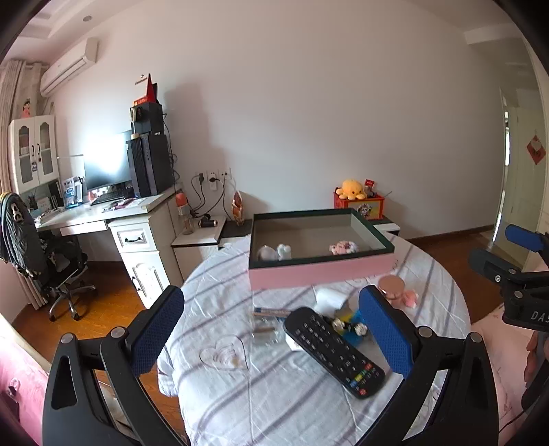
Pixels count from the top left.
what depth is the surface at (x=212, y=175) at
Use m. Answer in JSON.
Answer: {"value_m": 1.42}
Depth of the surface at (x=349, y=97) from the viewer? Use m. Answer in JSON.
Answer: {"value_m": 1.24}
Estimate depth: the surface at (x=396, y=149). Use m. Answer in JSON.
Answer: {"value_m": 1.38}
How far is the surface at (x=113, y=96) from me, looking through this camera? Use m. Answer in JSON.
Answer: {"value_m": 1.11}
